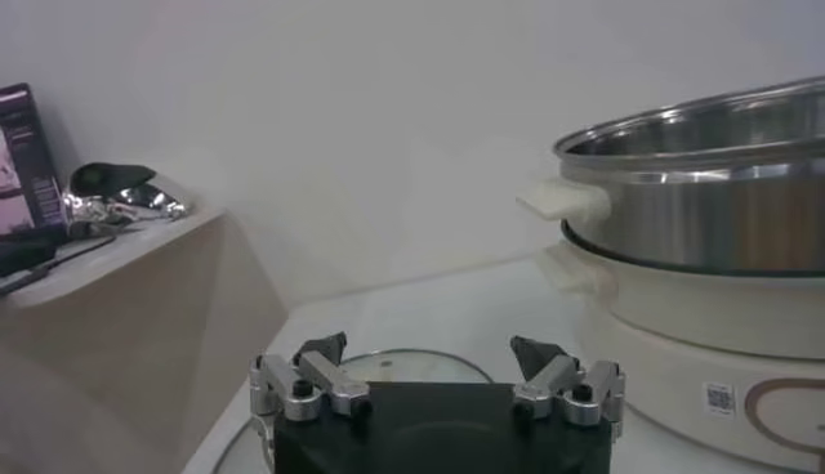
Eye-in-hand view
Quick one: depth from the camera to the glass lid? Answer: 0.44 metres
